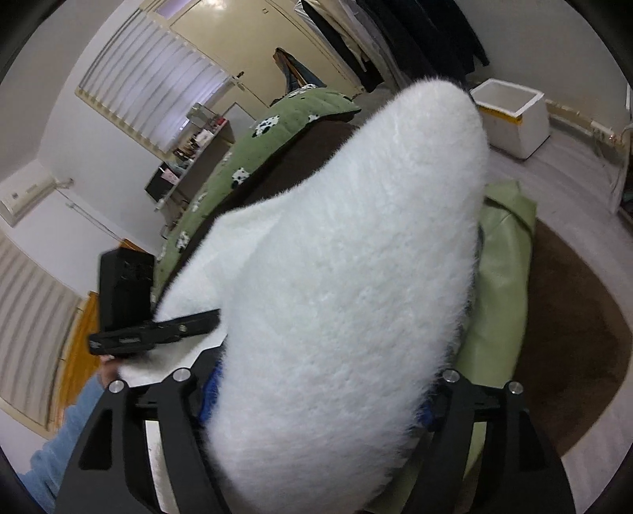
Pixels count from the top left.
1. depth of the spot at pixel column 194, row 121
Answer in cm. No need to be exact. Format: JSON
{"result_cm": 167}
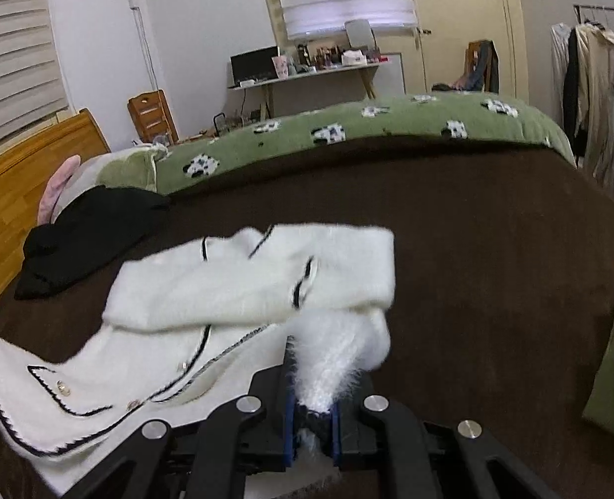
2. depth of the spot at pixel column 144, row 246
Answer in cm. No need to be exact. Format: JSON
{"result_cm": 71}
